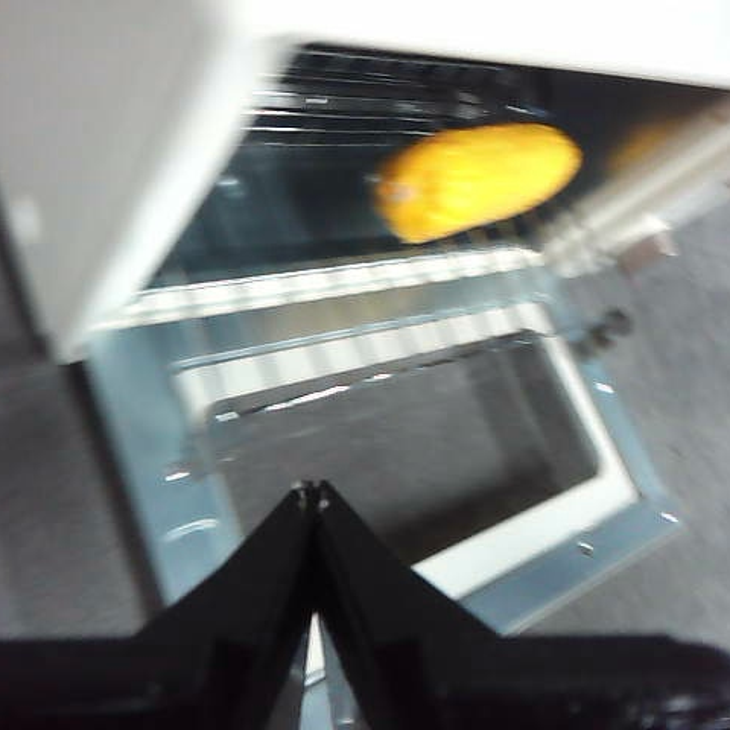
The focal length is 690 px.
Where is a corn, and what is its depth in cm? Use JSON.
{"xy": [479, 181], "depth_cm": 31.1}
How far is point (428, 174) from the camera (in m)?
0.305
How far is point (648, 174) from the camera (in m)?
0.342
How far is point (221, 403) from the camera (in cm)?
31.5
